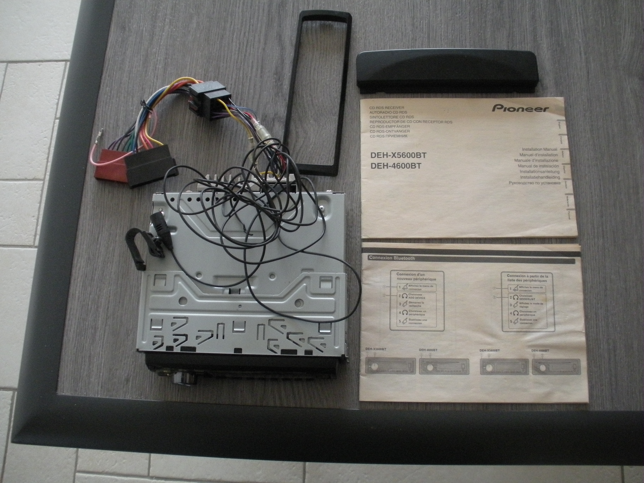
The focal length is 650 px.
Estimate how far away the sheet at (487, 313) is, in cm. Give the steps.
Edge pixels: (361, 322), (584, 322)
Actual span ≈ 21.2 cm
Span in the image = 584 − 361 = 223 px
Depth = focal length × actual span / span in the image = 650 × 21.2 / 223 = 61.8 cm
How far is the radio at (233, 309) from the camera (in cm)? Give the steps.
Edge pixels: (141, 274), (347, 274)
Actual span ≈ 19.3 cm
Span in the image = 347 − 141 = 206 px
Depth = focal length × actual span / span in the image = 650 × 19.3 / 206 = 60.9 cm
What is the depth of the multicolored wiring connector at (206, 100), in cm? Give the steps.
Edge pixels: (95, 176), (255, 113)
Actual span ≈ 17.3 cm
Span in the image = √((255 − 95)² + (176 − 113)²) = 172 px
Depth = focal length × actual span / span in the image = 650 × 17.3 / 172 = 65.4 cm
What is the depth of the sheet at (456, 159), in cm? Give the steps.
Edge pixels: (360, 167), (570, 167)
Actual span ≈ 21.2 cm
Span in the image = 570 − 360 = 210 px
Depth = focal length × actual span / span in the image = 650 × 21.2 / 210 = 65.6 cm
